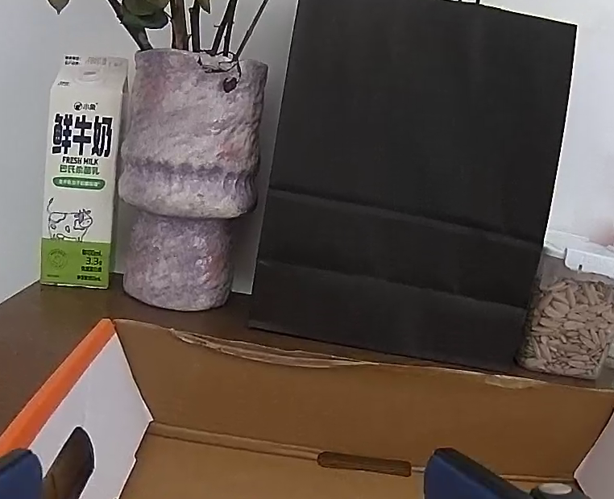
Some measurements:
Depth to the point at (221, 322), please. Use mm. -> approximately 548mm
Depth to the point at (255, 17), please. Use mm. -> approximately 576mm
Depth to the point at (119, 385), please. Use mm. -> approximately 311mm
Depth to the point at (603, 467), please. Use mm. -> approximately 327mm
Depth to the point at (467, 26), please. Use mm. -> approximately 494mm
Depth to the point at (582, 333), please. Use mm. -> approximately 535mm
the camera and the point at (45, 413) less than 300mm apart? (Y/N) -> Y
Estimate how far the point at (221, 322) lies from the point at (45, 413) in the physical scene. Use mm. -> approximately 325mm
